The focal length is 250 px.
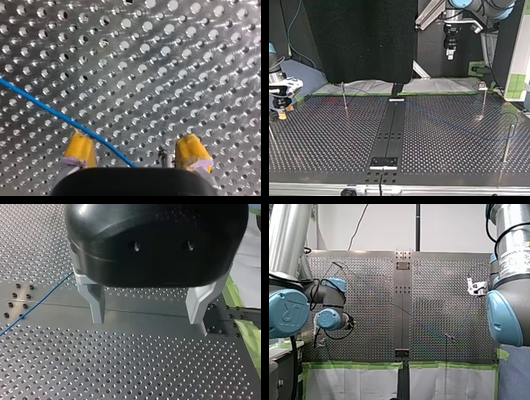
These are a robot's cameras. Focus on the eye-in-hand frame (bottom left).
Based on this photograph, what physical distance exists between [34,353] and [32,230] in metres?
0.426

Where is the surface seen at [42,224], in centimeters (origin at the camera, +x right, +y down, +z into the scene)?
(-27.3, -23.8, 77.2)

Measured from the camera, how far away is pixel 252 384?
514 millimetres

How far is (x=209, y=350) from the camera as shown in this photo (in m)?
0.554

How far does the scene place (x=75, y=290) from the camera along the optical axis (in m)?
0.607

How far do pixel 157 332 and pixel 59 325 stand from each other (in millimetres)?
219

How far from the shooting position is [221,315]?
63.7 centimetres

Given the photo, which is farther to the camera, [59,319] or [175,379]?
[59,319]

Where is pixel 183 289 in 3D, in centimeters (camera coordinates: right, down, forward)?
(14.4, -3.5, 68.2)

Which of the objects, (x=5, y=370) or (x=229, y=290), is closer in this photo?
(x=5, y=370)

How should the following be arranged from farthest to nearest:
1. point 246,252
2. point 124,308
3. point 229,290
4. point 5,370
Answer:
point 246,252, point 229,290, point 124,308, point 5,370

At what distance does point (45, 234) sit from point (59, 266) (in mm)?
149

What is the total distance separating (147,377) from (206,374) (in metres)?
0.126

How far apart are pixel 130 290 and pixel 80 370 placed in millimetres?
255

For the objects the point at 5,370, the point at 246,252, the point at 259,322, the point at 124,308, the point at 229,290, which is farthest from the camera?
the point at 246,252

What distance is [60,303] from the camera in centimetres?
57.1

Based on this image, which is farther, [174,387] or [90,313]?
[90,313]

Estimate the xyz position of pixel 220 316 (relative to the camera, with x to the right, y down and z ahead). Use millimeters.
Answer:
(229, 36, 634)

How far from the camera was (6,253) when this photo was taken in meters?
0.654

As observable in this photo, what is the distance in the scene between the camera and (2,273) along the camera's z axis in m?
0.602

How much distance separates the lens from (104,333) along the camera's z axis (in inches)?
21.18

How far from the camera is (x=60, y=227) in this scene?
2.564 feet

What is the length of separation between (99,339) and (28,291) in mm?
208
